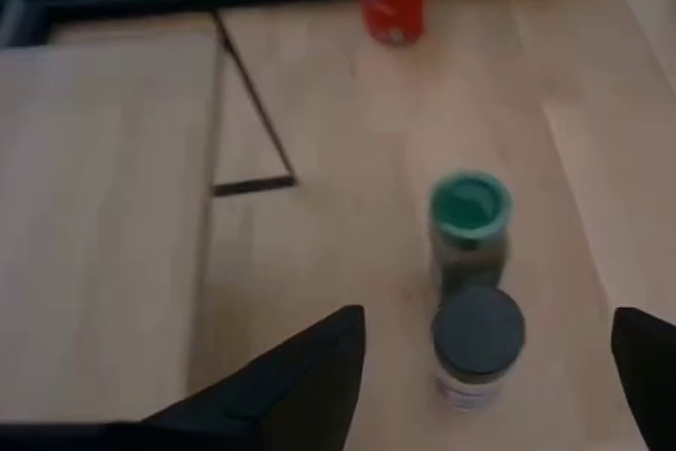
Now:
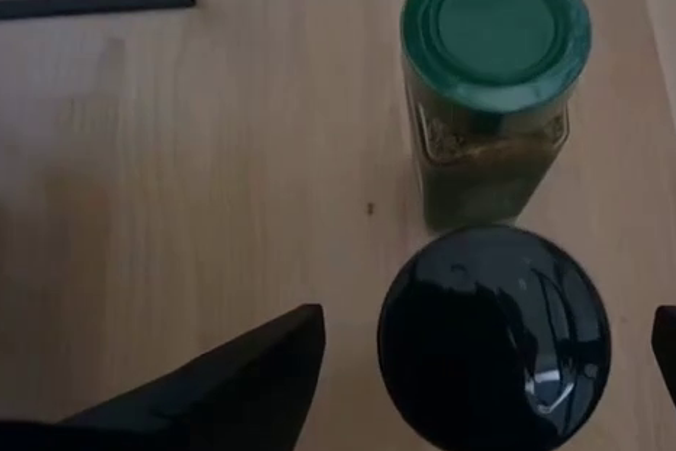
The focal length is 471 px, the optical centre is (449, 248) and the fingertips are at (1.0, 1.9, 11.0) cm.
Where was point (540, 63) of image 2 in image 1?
[489, 217]
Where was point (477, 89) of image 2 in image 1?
[465, 230]
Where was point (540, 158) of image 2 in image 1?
[498, 258]
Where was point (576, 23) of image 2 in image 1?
[503, 201]
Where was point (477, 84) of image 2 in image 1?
[465, 228]
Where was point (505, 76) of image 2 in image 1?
[476, 224]
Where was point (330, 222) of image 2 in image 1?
[380, 305]
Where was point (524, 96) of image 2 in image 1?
[485, 231]
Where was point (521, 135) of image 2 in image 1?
[486, 248]
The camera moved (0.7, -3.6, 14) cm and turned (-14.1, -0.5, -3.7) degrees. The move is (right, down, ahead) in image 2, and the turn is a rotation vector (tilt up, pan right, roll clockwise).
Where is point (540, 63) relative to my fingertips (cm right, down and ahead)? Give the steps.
In image 1: (489, 217)
Lens distortion: small
Without the rotation = (489, 217) rotated by (14.1, 0.5, 3.7) degrees = (501, 99)
Parallax in x = 501 − 540 = -39 px
Pixels from centre = 501 − 449 = 52 px
Depth = (focal length × move right − pixels from centre × move ahead) ÷ parallax = (471 × 0.7 − 52 × 14) ÷ (-39) = (329.7 − 728) ÷ (-39) = -398.3 ÷ (-39) = 10.2 cm
Right of the camera = (x − centre x) × depth ÷ focal length = (540 − 449) × 10.2 ÷ 471 = 2.0 cm
Down from the camera = (y − centre y) × depth ÷ focal length = (63 − 248) × 10.2 ÷ 471 = -4.0 cm
From the fingertips = (right, down, depth) − fingertips = (2.0, -4.0, 10.2) − (1.0, 1.9, 11.0) = (1.0, -5.9, -0.8) cm
If I closed now, would that point be between the fingertips? no
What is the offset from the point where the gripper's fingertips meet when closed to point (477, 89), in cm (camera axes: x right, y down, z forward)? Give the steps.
In image 1: (465, 230)
Lens distortion: small, but there's too little parallax to triangulate reliably
Depth by eye ≈ 10.3 cm
Right of the camera = (x − centre x) × depth ÷ focal length = (477 − 449) × 10.3 ÷ 471 = 0.6 cm
Down from the camera = (y − centre y) × depth ÷ focal length = (89 − 248) × 10.3 ÷ 471 = -3.5 cm
From the fingertips = (right, down, depth) − fingertips = (0.6, -3.5, 10.3) − (1.0, 1.9, 11.0) = (-0.4, -5.4, -0.7) cm
If I closed now, would that point be between the fingertips? no
